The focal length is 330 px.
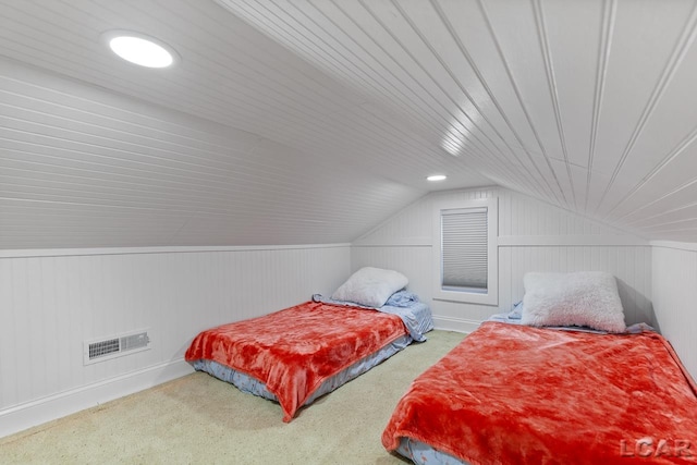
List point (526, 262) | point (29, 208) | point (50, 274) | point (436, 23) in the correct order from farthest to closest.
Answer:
1. point (526, 262)
2. point (50, 274)
3. point (29, 208)
4. point (436, 23)

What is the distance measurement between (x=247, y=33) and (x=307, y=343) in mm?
2049

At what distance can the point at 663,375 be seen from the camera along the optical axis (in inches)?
72.0

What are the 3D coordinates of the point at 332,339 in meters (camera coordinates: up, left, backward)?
(-0.83, 0.12, -2.60)

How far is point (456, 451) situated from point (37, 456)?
2.19 m

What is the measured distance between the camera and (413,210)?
427 cm

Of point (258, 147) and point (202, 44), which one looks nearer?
point (202, 44)

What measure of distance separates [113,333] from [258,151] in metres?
1.77

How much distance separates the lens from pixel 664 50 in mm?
349

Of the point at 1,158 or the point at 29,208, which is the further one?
the point at 29,208

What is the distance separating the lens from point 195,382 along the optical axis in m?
2.70

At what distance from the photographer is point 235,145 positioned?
6.58 feet

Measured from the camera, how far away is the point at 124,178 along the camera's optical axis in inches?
74.4

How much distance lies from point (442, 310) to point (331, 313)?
1.43 m

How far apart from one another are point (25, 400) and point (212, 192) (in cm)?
174

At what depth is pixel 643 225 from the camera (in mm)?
2092

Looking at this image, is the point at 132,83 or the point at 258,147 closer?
the point at 132,83

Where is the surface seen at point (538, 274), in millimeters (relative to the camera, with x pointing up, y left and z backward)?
(-416, -1862, -3271)

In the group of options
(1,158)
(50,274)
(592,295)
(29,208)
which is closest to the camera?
(1,158)

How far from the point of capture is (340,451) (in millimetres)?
1820

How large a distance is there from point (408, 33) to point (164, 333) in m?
2.99

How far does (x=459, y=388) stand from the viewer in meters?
1.71

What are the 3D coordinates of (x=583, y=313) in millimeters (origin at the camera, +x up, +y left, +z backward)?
(-640, -1863, -2650)
